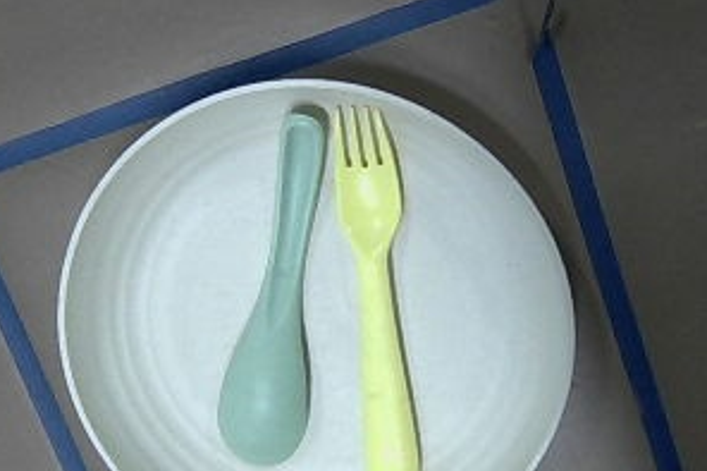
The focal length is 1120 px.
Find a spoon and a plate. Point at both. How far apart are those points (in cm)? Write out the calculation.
Spoon: at (266, 388), depth ≈ 45.6 cm
Plate: at (170, 242), depth ≈ 45.6 cm
Gap in the image plane ≈ 7.1 cm
Depth gap = 45.6 − 45.6 = 0.0 cm
Distance = √(gap in the image plane² + depth gap²) = √(7.1² + 0.0²) = 7.1 cm
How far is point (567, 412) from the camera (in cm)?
48.3
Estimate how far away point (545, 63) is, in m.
0.44
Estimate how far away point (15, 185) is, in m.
0.46
